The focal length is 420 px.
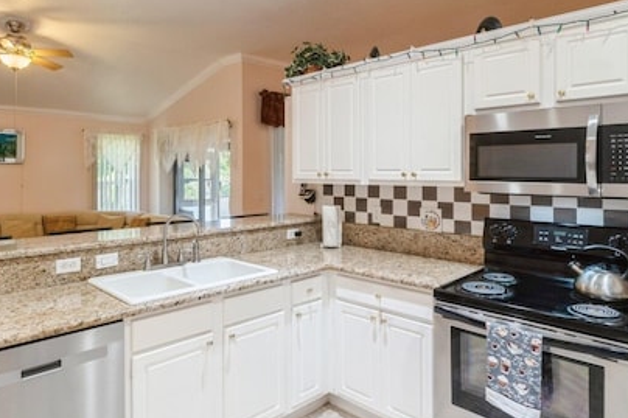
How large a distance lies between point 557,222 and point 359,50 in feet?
8.40

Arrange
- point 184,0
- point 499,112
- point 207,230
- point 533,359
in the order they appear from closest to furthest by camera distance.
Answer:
point 533,359, point 499,112, point 207,230, point 184,0

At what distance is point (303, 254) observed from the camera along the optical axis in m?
2.90

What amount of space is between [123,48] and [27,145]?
9.26ft

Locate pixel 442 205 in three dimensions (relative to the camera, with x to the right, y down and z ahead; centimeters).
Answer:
(81, -3, 274)

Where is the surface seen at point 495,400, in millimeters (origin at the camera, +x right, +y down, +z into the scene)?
(751, 789, 1895)

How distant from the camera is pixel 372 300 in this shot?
2442mm

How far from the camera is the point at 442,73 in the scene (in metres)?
2.33

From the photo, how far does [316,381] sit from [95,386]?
4.38 ft

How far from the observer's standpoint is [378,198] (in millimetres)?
3078

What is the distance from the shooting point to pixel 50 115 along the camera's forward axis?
6.10 meters

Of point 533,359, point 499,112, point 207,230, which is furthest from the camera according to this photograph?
point 207,230

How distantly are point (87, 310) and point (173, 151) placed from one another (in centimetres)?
475

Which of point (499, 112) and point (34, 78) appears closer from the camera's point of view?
point (499, 112)

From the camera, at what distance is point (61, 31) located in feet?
12.5

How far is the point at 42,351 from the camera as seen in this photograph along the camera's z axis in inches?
59.6

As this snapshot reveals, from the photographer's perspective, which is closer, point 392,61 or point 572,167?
point 572,167

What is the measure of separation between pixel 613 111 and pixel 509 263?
0.94 meters

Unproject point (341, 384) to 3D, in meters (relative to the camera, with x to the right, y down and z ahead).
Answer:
(0.15, 1.04, 2.65)

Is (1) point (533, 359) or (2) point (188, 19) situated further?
(2) point (188, 19)

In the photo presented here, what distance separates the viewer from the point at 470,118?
2.23 meters

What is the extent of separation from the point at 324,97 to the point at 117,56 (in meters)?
2.95

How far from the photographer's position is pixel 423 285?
7.22 feet
